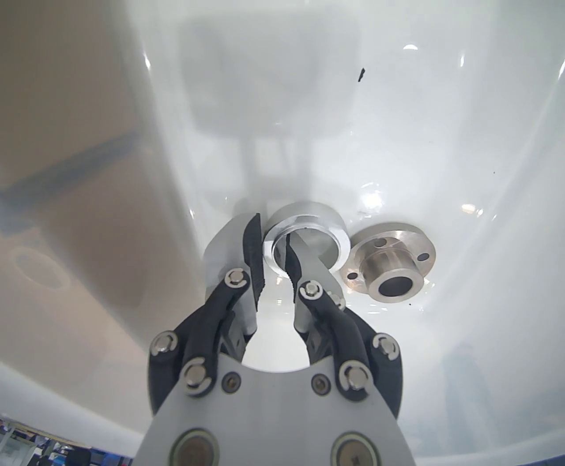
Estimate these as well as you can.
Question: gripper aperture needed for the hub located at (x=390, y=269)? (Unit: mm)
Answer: 42mm

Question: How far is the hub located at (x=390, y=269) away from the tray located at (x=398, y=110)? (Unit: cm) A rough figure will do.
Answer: 7cm

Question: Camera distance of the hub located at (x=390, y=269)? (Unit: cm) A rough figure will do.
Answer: 11cm

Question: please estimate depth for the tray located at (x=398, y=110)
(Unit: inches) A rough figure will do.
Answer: 3in

